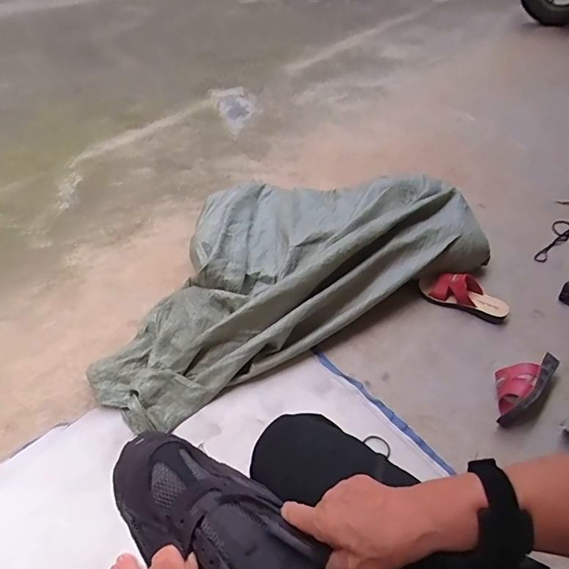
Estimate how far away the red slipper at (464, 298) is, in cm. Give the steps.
Edges: (419, 281), (509, 311)
Real size parallel to the image plane ~ 26.0 cm
Size in pixels = sqrt((509 - 419)**2 + (311 - 281)**2) = 95 px
Focal length ~ 430 px
Depth = focal length * real size / size in pixels = 430 * 26.0 / 95 = 117.7 cm
